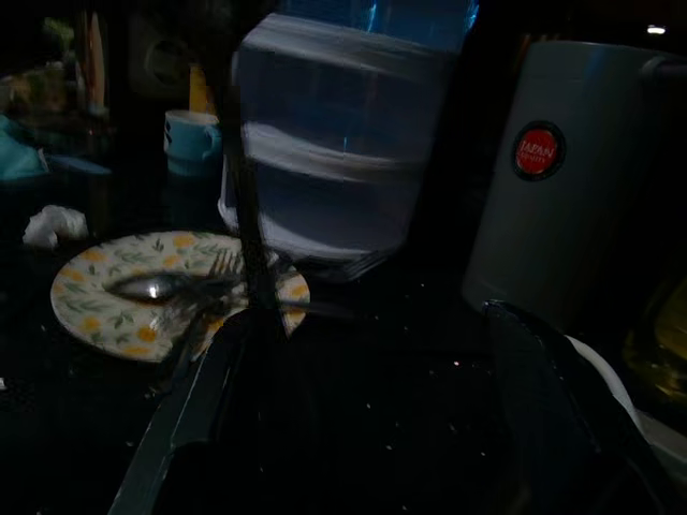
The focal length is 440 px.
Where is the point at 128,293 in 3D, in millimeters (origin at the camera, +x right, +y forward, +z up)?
(-168, 331, -33)

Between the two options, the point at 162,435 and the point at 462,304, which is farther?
the point at 462,304

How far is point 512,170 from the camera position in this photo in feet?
1.186

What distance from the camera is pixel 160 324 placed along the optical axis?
306 millimetres

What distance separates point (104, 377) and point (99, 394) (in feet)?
0.046

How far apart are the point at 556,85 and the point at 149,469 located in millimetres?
362

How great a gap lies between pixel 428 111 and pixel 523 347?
1.297 ft

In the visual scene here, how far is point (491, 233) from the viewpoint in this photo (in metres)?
0.390

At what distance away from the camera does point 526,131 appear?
34.8 centimetres

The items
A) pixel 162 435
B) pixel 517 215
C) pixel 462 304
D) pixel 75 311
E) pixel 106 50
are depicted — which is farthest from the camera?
pixel 106 50

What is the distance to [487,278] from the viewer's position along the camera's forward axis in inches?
15.59

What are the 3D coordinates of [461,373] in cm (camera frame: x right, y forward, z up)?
(9.1, 32.7, -9.5)

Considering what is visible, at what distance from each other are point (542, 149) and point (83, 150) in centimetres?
58.9

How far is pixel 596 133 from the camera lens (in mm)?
315

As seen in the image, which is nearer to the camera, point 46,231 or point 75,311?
point 75,311

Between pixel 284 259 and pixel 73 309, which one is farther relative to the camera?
pixel 284 259

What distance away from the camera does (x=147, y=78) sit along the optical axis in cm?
63.8

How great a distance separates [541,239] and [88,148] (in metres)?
0.600

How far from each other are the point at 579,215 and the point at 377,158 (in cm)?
17.9

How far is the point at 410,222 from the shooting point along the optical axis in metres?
0.518

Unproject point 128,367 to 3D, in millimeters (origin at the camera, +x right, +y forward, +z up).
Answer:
(-138, 270, -74)

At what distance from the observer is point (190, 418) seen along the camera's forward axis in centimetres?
6.7

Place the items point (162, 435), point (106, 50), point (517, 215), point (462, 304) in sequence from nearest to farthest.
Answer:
point (162, 435) < point (517, 215) < point (462, 304) < point (106, 50)
